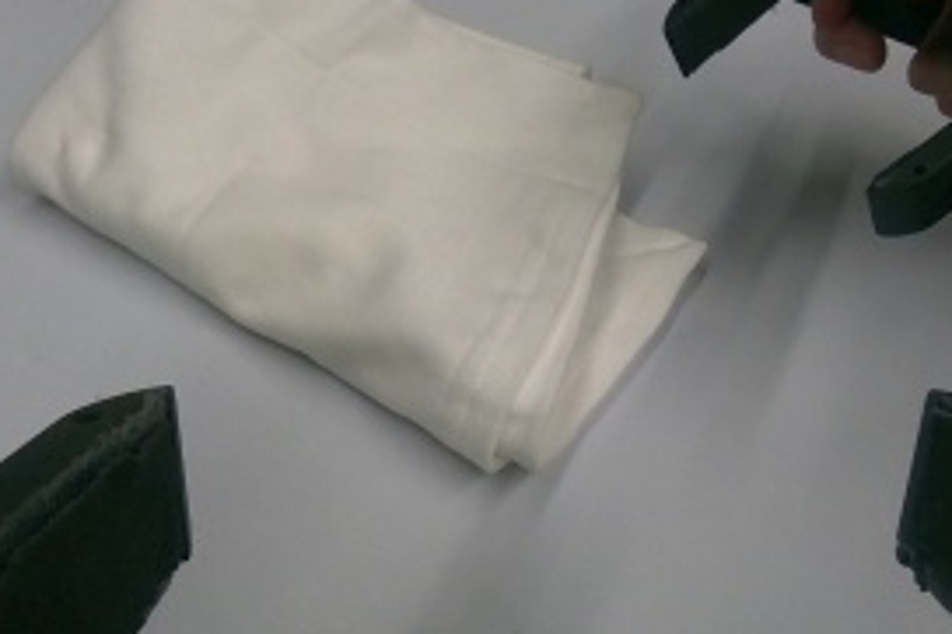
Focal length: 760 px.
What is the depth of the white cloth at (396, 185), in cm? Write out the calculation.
Physical size: about 20.0 cm
Opposite edges: (109, 15), (650, 337)
Size in the image = sqrt((650 - 109)^2 + (337 - 15)^2) = 630 px
Distance from the camera = focal length * physical size / size in the image = 760 * 20.0 / 630 = 24.1 cm
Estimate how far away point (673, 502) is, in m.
0.212
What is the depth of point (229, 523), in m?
0.187
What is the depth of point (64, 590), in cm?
6.6
